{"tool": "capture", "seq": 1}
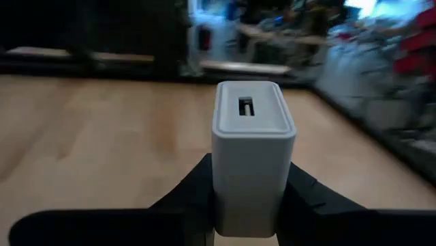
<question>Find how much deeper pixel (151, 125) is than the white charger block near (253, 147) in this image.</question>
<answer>27.1 cm</answer>
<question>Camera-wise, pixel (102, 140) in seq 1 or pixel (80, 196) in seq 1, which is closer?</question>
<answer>Pixel (80, 196) in seq 1</answer>
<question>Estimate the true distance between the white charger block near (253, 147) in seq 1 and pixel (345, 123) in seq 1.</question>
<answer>42.2 cm</answer>
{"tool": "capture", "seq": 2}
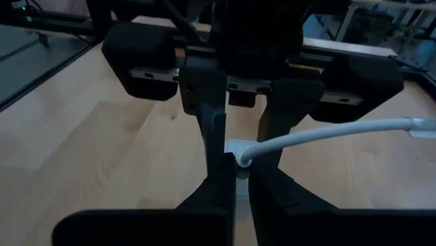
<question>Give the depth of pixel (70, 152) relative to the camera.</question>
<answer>26.5 cm</answer>
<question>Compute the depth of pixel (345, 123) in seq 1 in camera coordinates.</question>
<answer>41.8 cm</answer>
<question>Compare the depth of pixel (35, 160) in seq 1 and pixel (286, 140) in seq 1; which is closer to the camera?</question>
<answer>Pixel (286, 140) in seq 1</answer>
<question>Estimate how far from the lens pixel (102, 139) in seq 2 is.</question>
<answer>28.5 cm</answer>
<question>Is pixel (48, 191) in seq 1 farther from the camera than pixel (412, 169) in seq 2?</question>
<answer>No</answer>
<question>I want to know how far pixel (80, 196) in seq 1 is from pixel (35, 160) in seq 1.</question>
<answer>8.0 cm</answer>
